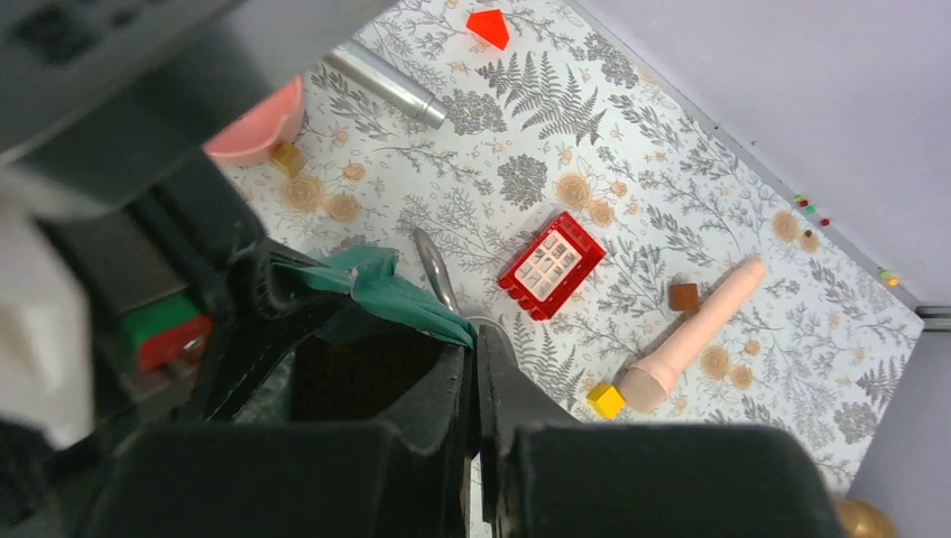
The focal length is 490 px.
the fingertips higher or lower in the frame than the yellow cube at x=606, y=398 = higher
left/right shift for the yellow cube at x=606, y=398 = 132 millimeters right
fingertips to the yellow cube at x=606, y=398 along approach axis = 143 millimeters
